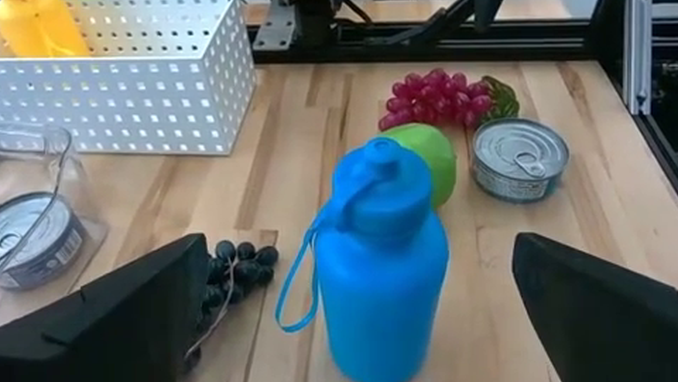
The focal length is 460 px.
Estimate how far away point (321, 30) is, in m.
0.598
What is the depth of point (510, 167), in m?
0.416
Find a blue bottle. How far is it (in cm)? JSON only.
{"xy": [376, 235], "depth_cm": 21.3}
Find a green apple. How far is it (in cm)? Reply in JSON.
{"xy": [417, 136], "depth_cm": 38.4}
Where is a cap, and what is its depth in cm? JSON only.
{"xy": [382, 173], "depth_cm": 20.8}
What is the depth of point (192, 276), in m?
0.097
